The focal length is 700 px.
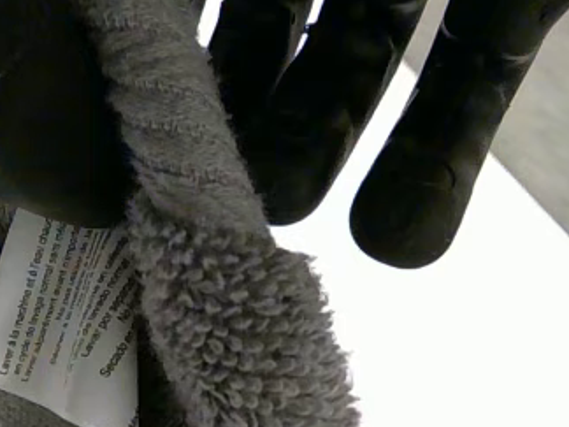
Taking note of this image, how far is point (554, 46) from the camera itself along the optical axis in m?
0.67

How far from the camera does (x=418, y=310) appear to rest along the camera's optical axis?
518mm

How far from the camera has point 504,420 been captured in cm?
50.2

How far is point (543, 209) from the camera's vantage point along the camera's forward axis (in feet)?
2.32

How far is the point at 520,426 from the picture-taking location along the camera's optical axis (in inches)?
20.00

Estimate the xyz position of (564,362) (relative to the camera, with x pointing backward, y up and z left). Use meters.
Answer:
(-0.578, -0.120, -0.221)

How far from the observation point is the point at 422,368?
0.48 metres

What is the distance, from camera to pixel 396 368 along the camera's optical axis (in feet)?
1.54

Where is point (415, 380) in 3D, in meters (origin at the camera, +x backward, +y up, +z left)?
(-0.474, -0.113, -0.087)

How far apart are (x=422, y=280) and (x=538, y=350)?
0.12m

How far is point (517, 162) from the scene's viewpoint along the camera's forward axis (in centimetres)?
71.4

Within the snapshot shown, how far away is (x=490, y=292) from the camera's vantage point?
1.904 feet

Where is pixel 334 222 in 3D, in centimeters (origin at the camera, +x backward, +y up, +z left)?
(-51.3, -0.7, -3.5)

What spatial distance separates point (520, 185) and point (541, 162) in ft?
0.09
